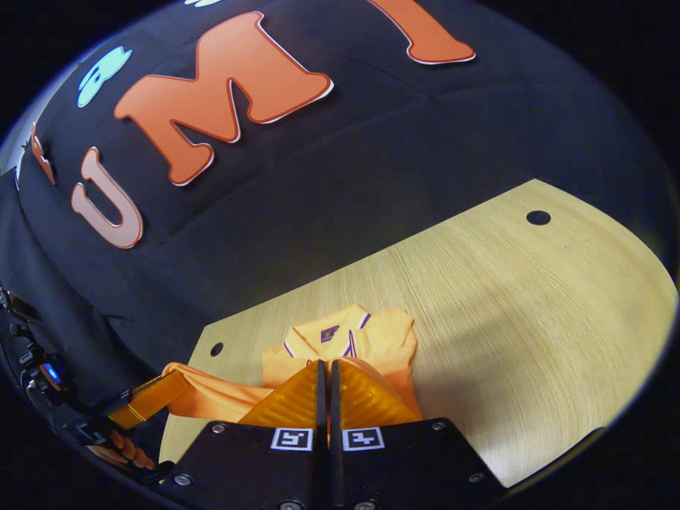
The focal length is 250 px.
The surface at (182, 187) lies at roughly 15.6 inches from the camera.
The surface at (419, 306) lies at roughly 14.2 inches from the camera.
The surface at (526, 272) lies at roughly 11.2 inches from the camera.
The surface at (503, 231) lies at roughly 14.9 inches from the camera.
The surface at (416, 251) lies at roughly 18.8 inches from the camera.
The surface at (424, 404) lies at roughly 8.7 inches from the camera.
